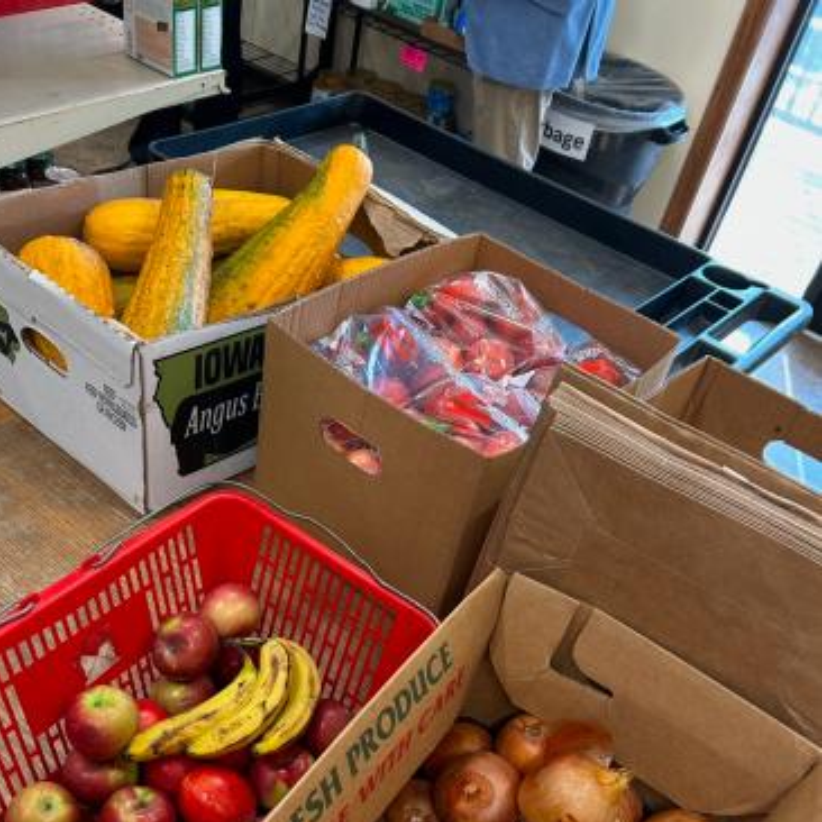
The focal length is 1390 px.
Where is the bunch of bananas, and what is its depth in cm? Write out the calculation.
Location: (243, 710)
Edges: (129, 757), (317, 672)
Size in the image = √((317 - 129)² + (757 - 672)²) = 206 px
Actual size ≈ 17.8 cm
Depth = focal length · actual size / size in the image = 1390 · 17.8 / 206 = 120.1 cm
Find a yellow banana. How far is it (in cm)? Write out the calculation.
Location: (194, 719)
Edges: (129, 757), (257, 677)
Size in the image = √((257 - 129)² + (757 - 677)²) = 151 px
Actual size ≈ 12.8 cm
Depth = focal length · actual size / size in the image = 1390 · 12.8 / 151 = 117.8 cm
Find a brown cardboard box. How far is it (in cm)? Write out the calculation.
Location: (414, 457)
Edges: (302, 510), (571, 281)
Size in the image = √((571 - 302)² + (510 - 281)²) = 353 px
Actual size ≈ 33.4 cm
Depth = focal length · actual size / size in the image = 1390 · 33.4 / 353 = 131.5 cm
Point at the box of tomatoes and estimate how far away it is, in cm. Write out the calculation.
Location: (430, 398)
Edges: (281, 501), (587, 290)
Size in the image = √((587 - 281)² + (501 - 290)²) = 372 px
Actual size ≈ 36.6 cm
Depth = focal length · actual size / size in the image = 1390 · 36.6 / 372 = 136.8 cm
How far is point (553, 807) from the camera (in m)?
1.159
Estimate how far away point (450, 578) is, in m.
1.290
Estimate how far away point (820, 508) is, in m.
1.096
